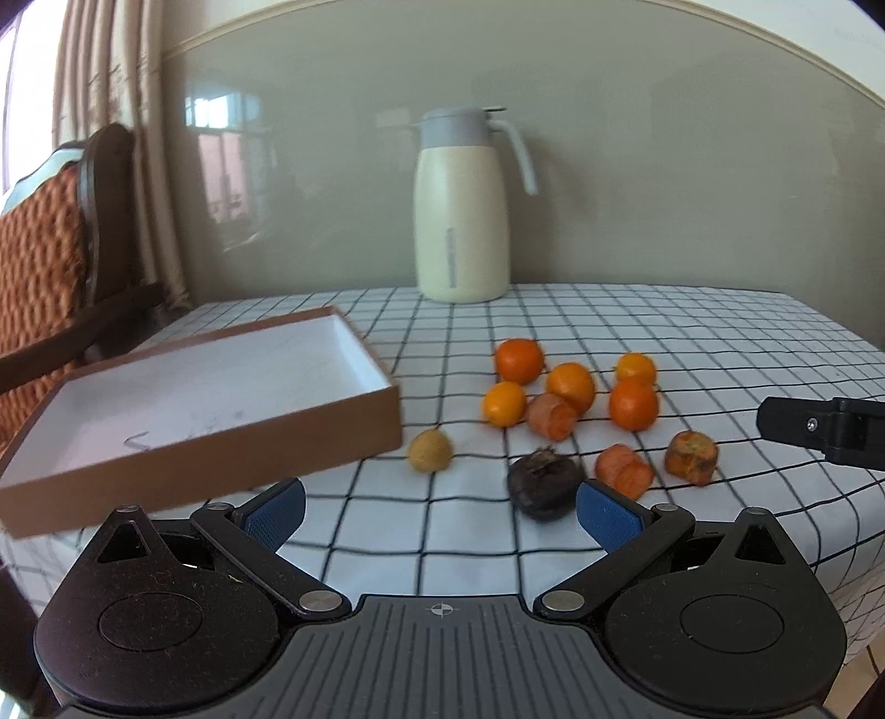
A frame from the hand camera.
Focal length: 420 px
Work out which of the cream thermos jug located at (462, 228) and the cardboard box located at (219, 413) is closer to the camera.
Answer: cardboard box
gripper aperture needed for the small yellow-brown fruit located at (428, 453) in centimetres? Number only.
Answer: 2.7
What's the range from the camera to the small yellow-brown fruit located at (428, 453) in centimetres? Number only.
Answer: 23.8
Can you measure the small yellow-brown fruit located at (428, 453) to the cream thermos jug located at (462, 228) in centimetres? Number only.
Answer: 35.7
